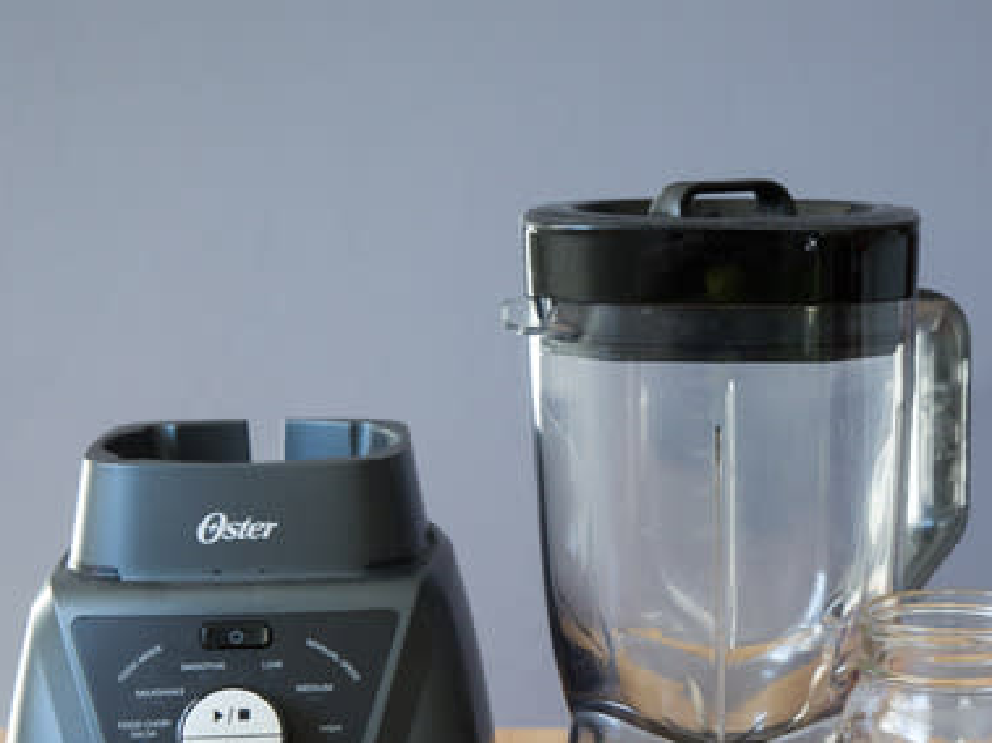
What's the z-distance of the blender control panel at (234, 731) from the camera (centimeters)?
~107 cm
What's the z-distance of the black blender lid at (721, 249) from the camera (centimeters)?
~108 cm
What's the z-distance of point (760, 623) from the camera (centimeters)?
~116 cm
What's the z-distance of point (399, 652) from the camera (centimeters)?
~108 cm
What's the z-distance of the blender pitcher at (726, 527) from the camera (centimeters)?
~114 cm
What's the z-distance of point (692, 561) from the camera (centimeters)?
~115 cm
